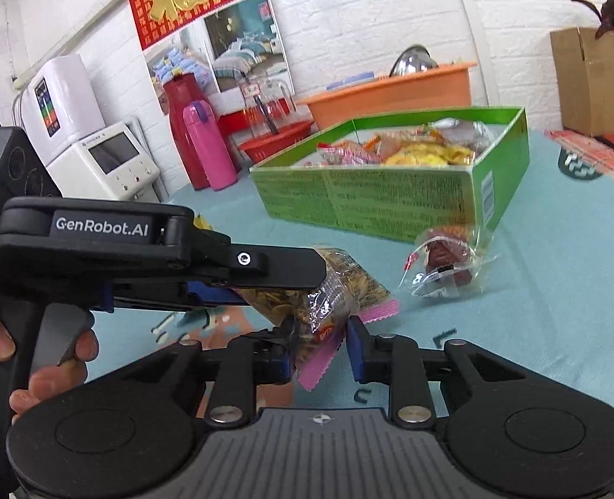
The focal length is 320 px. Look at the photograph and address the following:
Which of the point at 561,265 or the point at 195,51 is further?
the point at 195,51

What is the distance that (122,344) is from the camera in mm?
275

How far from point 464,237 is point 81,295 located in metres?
0.215

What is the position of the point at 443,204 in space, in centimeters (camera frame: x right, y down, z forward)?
(9.6, -3.2, 21.1)

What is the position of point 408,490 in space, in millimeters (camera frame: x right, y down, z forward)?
(15, 38, 38)

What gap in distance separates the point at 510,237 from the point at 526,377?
19.1 centimetres

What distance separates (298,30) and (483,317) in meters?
0.736

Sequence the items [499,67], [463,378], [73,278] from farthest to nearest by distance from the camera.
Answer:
[499,67] > [73,278] > [463,378]

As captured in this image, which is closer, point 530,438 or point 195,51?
point 530,438

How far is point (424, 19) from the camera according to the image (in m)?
0.553

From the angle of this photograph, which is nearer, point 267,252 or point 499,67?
point 267,252

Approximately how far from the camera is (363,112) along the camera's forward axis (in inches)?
18.86

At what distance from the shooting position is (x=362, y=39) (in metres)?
0.615

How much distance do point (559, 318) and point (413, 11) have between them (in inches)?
28.12

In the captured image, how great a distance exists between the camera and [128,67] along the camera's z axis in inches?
29.27

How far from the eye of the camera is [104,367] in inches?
9.80

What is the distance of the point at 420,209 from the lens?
23.0cm

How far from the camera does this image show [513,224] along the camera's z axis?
0.226 meters

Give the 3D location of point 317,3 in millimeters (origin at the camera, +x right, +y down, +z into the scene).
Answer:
(16, -569, 584)

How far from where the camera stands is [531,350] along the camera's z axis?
0.133 m

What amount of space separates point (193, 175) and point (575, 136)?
90.1 cm

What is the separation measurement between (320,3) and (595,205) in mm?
696

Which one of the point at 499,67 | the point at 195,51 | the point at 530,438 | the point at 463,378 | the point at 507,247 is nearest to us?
the point at 530,438
